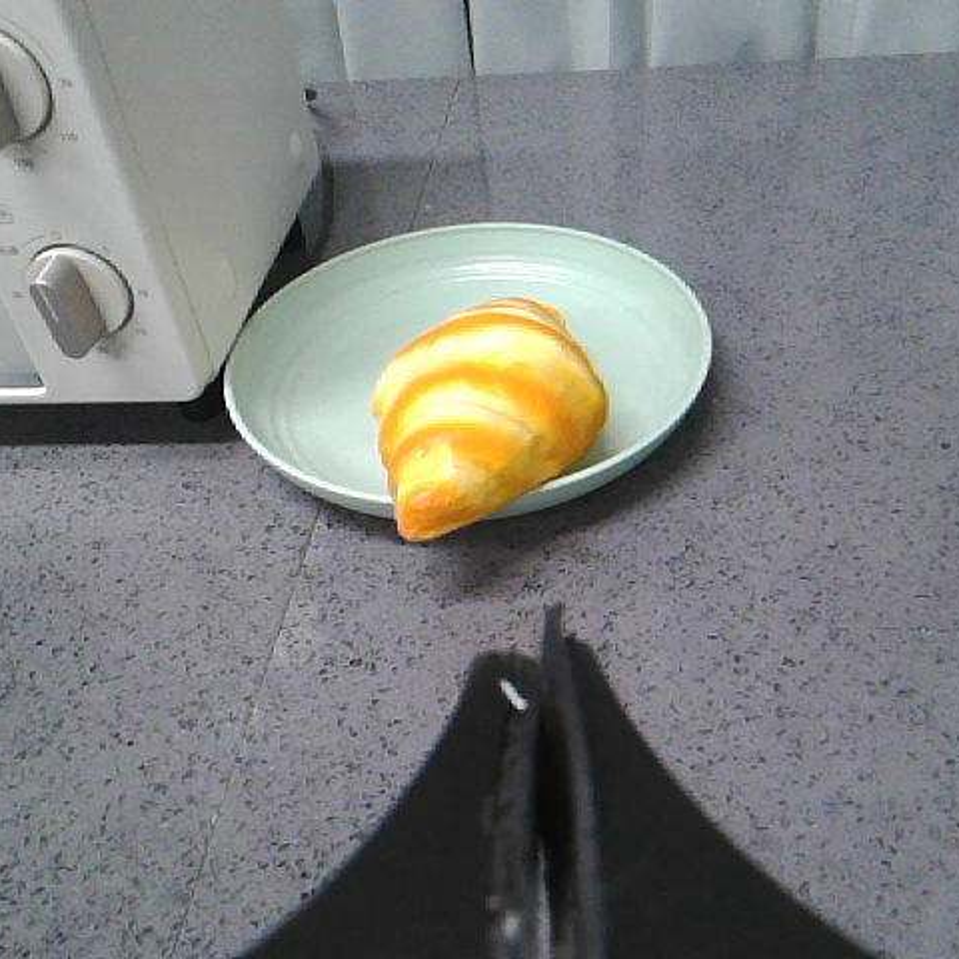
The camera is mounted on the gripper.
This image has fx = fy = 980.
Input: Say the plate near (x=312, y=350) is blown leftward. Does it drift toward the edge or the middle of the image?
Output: the edge
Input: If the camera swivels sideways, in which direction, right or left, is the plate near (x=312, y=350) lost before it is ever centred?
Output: right
